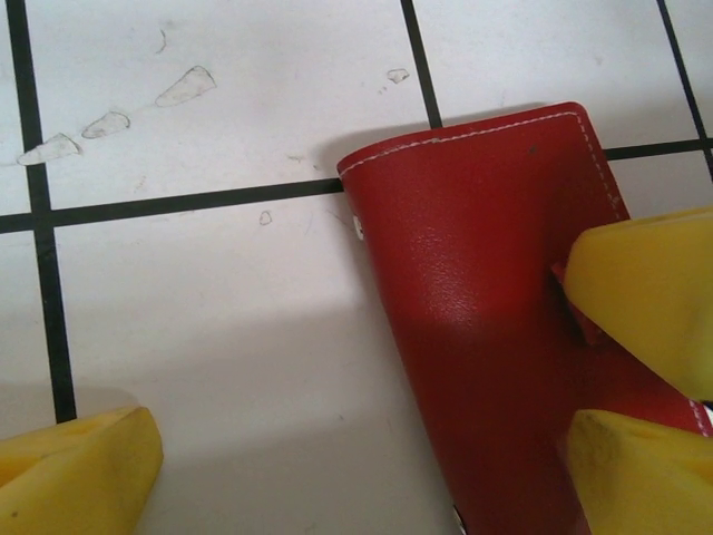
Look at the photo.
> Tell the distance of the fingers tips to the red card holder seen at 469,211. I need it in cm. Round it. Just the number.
6
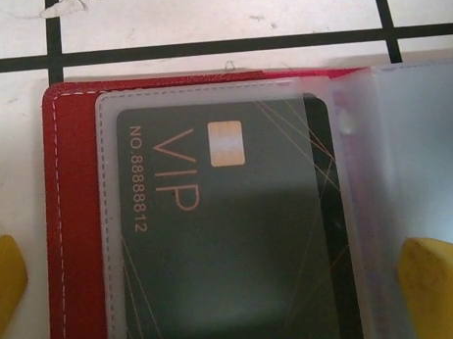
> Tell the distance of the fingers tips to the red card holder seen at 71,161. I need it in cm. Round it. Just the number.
4
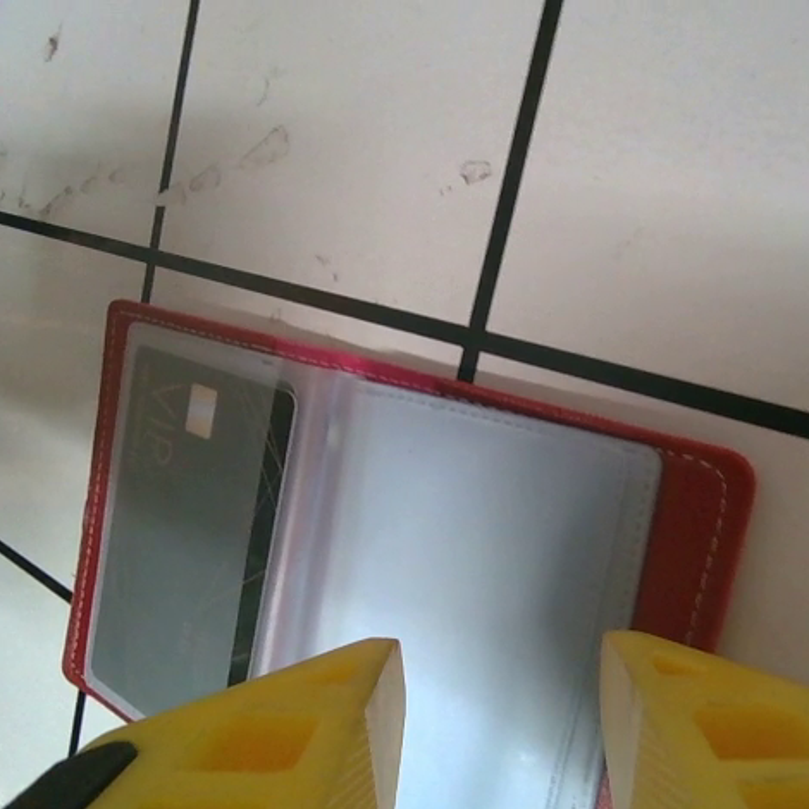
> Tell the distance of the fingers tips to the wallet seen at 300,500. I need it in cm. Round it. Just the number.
6
